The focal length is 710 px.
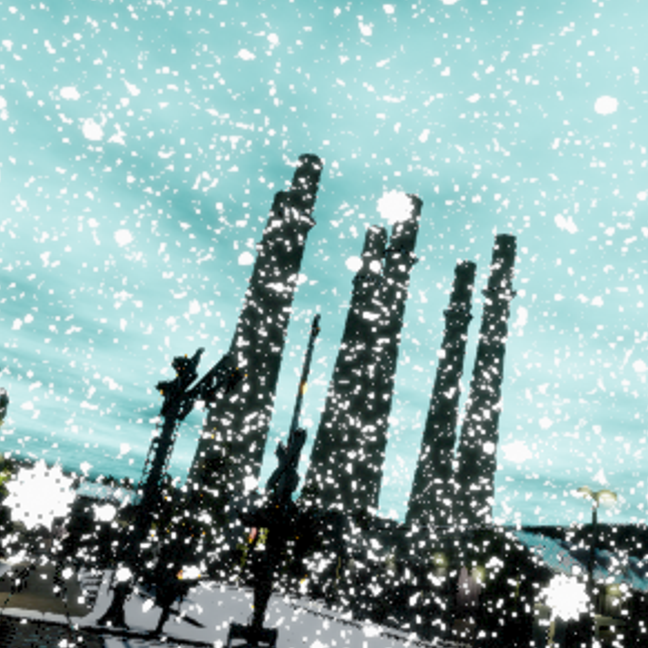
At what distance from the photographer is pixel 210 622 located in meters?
34.2

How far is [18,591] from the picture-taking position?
33.2 metres

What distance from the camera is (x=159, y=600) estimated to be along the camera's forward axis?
26480mm

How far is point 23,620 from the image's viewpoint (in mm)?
23675

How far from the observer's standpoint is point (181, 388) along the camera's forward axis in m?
24.0

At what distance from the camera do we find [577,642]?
45721 millimetres

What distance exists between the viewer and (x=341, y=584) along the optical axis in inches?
2768

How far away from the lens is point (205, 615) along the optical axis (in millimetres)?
37634

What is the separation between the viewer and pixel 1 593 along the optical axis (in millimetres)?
30343
